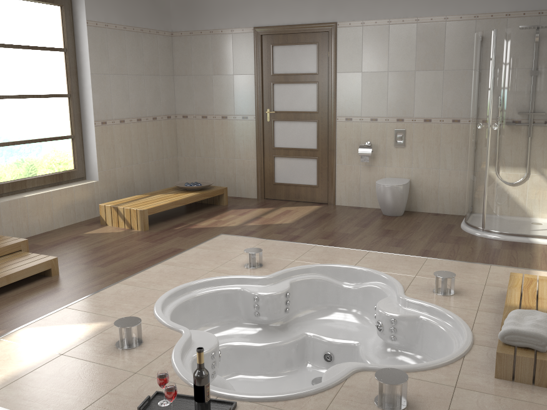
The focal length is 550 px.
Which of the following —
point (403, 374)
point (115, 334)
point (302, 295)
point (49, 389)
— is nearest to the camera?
point (403, 374)

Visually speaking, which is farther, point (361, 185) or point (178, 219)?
point (361, 185)

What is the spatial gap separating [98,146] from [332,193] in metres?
2.75

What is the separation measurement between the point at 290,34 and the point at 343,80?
2.85 ft

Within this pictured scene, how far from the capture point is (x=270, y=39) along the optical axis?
6.68 metres

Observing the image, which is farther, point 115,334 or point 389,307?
point 389,307

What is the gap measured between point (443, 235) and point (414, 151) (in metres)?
1.26

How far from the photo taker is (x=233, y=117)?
23.2 ft

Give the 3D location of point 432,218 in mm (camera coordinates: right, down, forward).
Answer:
(1728, 142, 5977)

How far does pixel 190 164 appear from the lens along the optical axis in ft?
24.7

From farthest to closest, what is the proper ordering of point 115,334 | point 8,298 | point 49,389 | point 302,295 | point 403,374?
point 302,295 → point 8,298 → point 115,334 → point 49,389 → point 403,374

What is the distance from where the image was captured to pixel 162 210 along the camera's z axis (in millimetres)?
5826

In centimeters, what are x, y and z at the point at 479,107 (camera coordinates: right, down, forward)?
(193, -92, 511)

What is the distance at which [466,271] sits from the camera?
4.25 metres

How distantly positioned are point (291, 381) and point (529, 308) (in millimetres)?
1690

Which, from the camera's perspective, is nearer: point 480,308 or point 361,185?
point 480,308

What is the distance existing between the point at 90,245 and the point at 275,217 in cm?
198

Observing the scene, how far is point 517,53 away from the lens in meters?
4.74

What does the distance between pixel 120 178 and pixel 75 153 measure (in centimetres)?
63

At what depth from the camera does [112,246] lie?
5120 mm

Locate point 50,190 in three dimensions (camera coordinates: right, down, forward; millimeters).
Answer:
(-2271, -147, 5704)

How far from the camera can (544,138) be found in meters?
4.78

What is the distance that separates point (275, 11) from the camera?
656 cm
